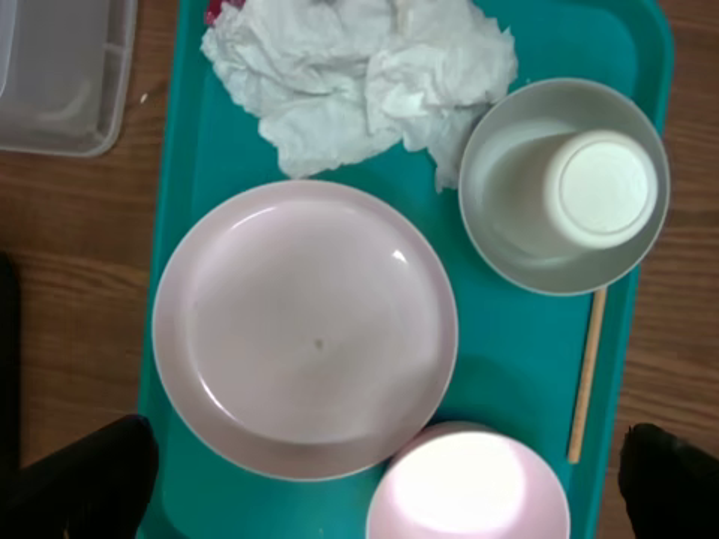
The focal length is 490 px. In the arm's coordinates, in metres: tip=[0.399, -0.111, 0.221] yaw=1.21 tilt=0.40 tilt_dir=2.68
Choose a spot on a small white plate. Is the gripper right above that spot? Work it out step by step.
Small white plate: at (304, 309)
Going straight down, the gripper lands at: (373, 306)
Offset right in the picture: about -0.044 m
Offset up in the picture: about -0.003 m
Picture right, in the arm's axes = (cos(yaw), sin(yaw)) = (cos(1.21), sin(1.21)) = (0.353, 0.936)
Picture up, in the arm's axes = (-sin(yaw), cos(yaw)) = (-0.936, 0.353)
Move = offset right * picture right + offset up * picture up = -0.044 * (0.353, 0.936) + (-0.003) * (-0.936, 0.353) = (-0.013, -0.042) m
Goal = tip + move = (0.399, -0.111) + (-0.013, -0.042) = (0.386, -0.153) m
Distance to move = sqrt((-0.013)^2 + (-0.042)^2) = 0.044 m
Lined up (within 0.02 m)? 0.044 >= 0.02, so no
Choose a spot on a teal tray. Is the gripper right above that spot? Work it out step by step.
Teal tray: at (601, 39)
Going straight down, the gripper lands at: (373, 306)
Offset right in the picture: about 0.142 m
Offset up in the picture: about 0.171 m
Picture right, in the arm's axes = (cos(yaw), sin(yaw)) = (cos(1.21), sin(1.21)) = (0.353, 0.936)
Picture up, in the arm's axes = (-sin(yaw), cos(yaw)) = (-0.936, 0.353)
Move = offset right * picture right + offset up * picture up = 0.142 * (0.353, 0.936) + 0.171 * (-0.936, 0.353) = (-0.110, 0.193) m
Goal = tip + move = (0.399, -0.111) + (-0.110, 0.193) = (0.289, 0.082) m
Distance to move = sqrt((-0.110)^2 + 0.193^2) = 0.222 m
Lined up (within 0.02 m)? 0.222 >= 0.02, so no
